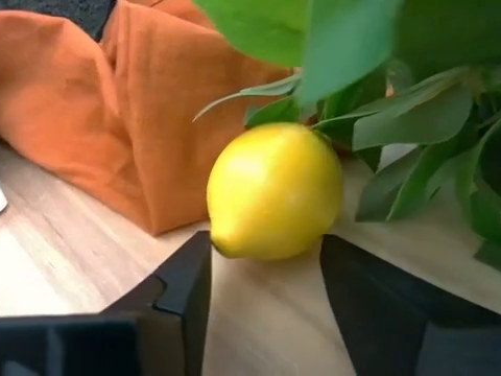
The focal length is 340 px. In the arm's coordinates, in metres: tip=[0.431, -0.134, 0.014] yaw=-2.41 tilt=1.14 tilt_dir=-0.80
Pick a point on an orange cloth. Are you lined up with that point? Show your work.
Orange cloth: at (141, 115)
Where the gripper would land if lowered straight down: (264, 250)
Gap right in the picture ≈ -0.041 m
Gap up in the picture ≈ 0.042 m
Picture right, in the arm's axes = (cos(yaw), sin(yaw)) = (cos(-2.41), sin(-2.41)) = (-0.744, -0.668)
Picture up, in the arm's axes = (-sin(yaw), cos(yaw)) = (0.668, -0.744)
Move = gap right × picture right + gap up × picture up = -0.041 × (-0.744, -0.668) + 0.042 × (0.668, -0.744) = (0.059, -0.004) m
New position = tip + move = (0.431, -0.134) + (0.059, -0.004) = (0.490, -0.138) m
Length of the move = √(0.059² + (-0.004)²) = 0.059 m
Lined up (within 0.02 m)? 0.059 ≥ 0.02, so no
